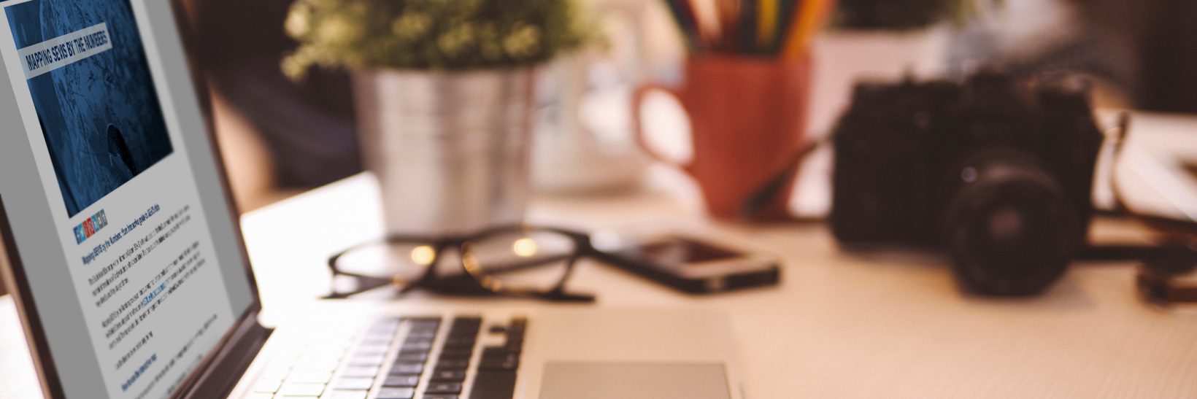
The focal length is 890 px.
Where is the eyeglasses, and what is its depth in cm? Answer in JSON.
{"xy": [471, 260], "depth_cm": 47.5}
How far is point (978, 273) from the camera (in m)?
0.439
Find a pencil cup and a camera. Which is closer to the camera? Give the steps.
Pencil cup: pixel (739, 127), depth ≈ 55.4 cm
Camera: pixel (971, 173), depth ≈ 46.1 cm
Comparison: 46.1 < 55.4
Closer to the camera: camera
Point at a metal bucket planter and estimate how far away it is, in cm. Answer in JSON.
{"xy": [447, 146], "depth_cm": 47.5}
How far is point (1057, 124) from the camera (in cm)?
47.4
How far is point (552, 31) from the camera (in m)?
0.488
